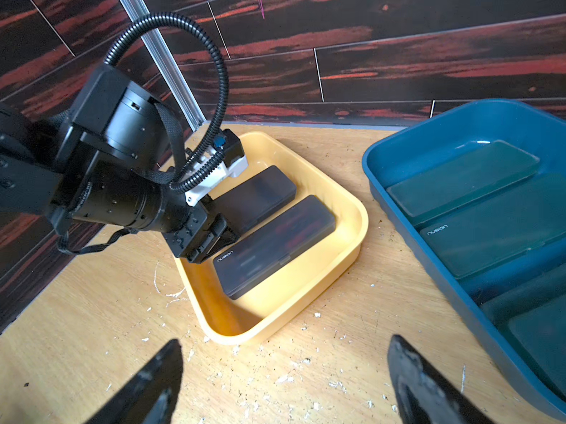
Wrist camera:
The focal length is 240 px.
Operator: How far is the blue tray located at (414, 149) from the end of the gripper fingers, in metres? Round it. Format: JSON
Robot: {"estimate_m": 0.40}
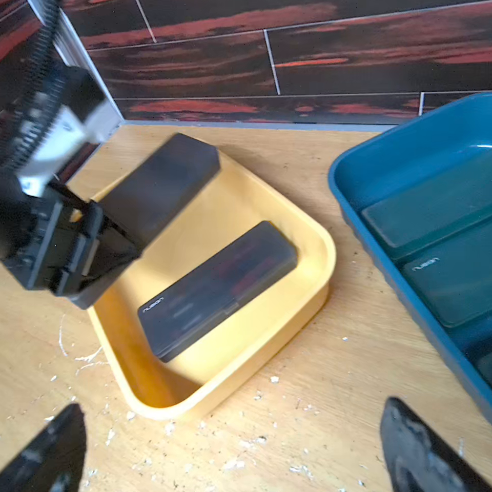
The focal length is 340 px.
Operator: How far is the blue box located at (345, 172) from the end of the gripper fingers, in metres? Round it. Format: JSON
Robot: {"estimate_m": 0.38}
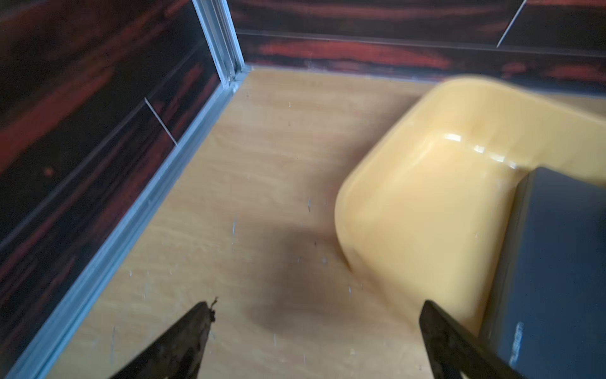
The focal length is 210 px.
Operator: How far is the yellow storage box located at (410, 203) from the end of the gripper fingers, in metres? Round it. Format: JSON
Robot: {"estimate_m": 0.17}
